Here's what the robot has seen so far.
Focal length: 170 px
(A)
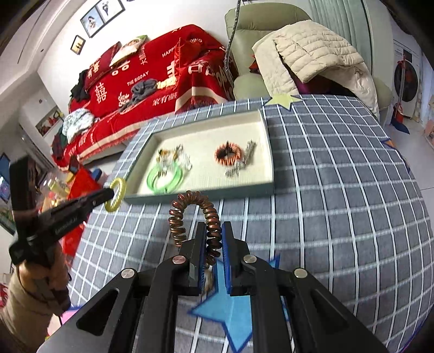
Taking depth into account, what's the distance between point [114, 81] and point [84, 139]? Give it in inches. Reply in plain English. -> Just about 30.0 inches.
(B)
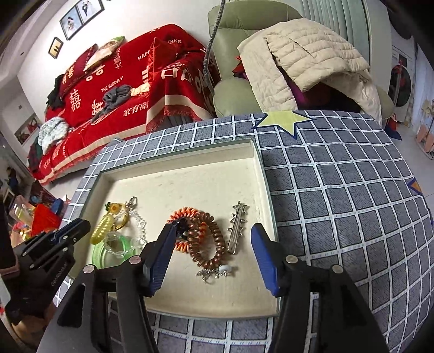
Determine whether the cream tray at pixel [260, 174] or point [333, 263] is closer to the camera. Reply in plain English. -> Point [333, 263] is closer.
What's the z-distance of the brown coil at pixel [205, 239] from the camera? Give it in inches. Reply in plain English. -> Roughly 7.1 inches from the viewpoint.
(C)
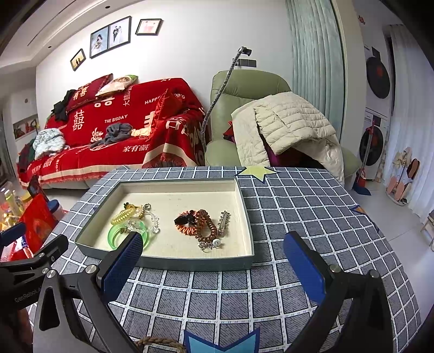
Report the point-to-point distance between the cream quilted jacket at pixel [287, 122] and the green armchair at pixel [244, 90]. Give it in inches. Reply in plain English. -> It comes to 29.8 inches.
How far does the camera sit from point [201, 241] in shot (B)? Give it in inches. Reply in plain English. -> It's about 6.8 inches away.
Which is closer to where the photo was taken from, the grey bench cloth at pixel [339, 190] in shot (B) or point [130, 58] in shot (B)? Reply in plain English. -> The grey bench cloth at pixel [339, 190] in shot (B) is nearer the lens.
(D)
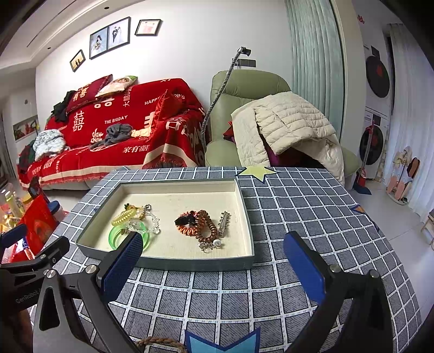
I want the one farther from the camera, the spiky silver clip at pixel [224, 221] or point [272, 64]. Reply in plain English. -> It would be point [272, 64].
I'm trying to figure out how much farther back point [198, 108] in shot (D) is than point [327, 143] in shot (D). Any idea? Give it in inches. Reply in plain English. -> Just about 32.2 inches.
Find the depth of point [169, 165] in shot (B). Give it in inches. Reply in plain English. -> I'd say 10.4 inches.
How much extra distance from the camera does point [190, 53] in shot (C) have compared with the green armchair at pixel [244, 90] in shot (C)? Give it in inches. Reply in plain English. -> Close to 8.6 inches.
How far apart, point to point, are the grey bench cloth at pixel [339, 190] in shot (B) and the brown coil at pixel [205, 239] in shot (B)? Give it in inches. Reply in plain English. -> My estimate is 7.2 inches.
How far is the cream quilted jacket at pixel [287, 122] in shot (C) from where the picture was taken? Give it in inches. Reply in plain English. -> The cream quilted jacket at pixel [287, 122] in shot (C) sits about 24.1 inches away.
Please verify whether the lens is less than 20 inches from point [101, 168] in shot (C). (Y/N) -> N
